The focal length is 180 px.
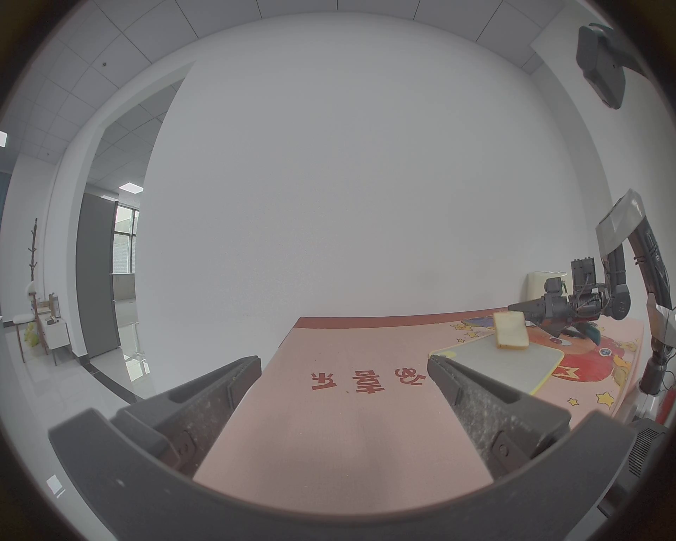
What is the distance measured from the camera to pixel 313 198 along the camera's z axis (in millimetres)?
602

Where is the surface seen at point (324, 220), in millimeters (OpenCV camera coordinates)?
(-57, -171, 608)

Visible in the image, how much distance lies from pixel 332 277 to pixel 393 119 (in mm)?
676

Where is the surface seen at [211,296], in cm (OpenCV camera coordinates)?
(-48.4, 9.5, 59.5)

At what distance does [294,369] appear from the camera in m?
0.282

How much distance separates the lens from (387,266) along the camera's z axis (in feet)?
2.035

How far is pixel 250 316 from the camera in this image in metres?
0.602

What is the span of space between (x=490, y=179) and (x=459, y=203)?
239 mm

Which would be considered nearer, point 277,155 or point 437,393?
point 437,393

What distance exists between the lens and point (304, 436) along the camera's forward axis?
0.478 feet

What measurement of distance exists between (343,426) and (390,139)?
0.823m

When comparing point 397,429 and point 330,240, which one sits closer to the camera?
point 397,429

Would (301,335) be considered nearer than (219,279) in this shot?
Yes

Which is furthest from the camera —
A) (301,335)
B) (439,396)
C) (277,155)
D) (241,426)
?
(277,155)

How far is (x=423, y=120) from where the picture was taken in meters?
0.601

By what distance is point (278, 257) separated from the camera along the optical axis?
603 mm

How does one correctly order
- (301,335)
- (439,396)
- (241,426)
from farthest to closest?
(301,335), (439,396), (241,426)

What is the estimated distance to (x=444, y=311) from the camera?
24.89 inches

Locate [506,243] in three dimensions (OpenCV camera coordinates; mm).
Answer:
(739, -123, 642)

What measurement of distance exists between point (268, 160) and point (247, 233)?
28.2 cm

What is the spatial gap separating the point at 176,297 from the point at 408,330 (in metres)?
0.869

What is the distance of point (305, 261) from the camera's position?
608mm

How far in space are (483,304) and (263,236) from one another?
35.39 inches
